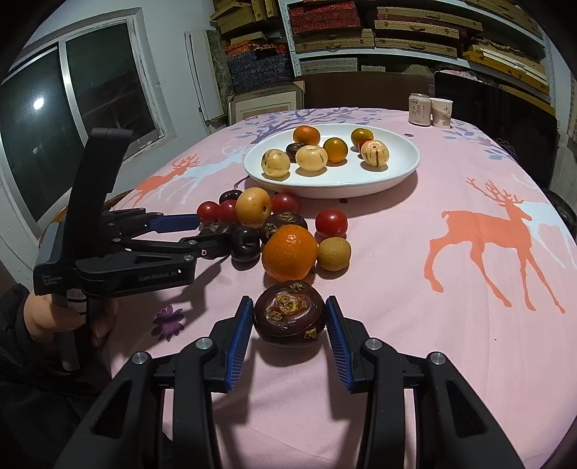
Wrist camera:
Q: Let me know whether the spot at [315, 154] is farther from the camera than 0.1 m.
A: Yep
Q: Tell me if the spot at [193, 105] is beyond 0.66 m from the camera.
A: Yep
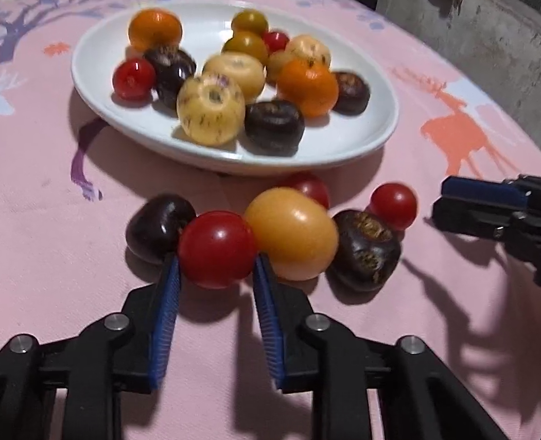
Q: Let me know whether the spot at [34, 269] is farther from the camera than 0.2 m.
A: Nope
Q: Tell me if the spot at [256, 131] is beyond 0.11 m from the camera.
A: Yep
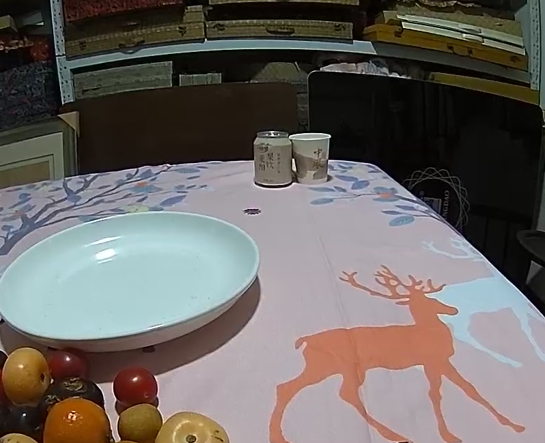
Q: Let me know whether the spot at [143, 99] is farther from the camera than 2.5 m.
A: Nope
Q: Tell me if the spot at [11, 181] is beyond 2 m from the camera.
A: Nope
